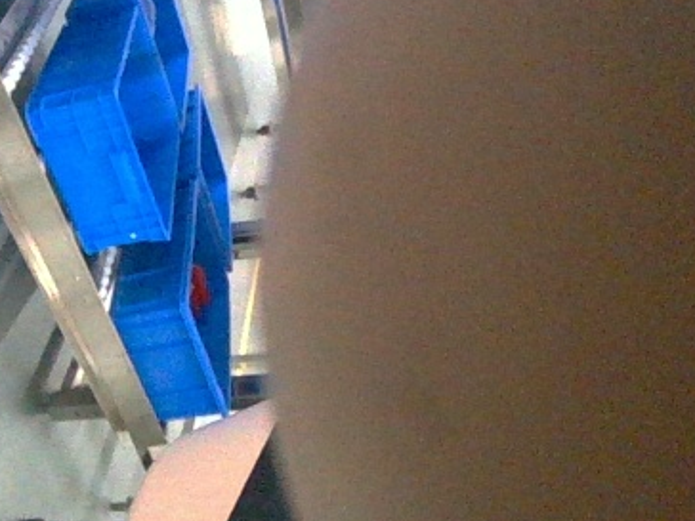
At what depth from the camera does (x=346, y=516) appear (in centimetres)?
6.3

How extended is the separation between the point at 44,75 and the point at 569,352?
4.710 ft

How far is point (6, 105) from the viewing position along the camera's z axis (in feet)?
3.79

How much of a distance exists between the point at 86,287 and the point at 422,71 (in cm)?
144.0

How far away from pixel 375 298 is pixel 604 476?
20 mm

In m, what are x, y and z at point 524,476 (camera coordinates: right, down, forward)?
(0.012, 0.015, 0.054)

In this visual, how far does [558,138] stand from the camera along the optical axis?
5.2cm

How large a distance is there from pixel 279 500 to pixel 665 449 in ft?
0.17

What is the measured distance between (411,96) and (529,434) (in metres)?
0.03

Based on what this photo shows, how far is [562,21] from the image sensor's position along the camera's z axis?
0.172 feet

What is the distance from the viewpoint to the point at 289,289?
0.07m

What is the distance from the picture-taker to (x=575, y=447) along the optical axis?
2.07 inches

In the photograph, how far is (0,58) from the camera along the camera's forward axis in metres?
1.22

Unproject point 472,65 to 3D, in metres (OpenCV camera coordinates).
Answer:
(0.009, -0.014, 0.055)

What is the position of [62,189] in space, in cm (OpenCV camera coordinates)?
(-51.0, -12.7, 133.5)

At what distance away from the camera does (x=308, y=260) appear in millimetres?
63

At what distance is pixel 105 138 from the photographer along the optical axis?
4.213ft
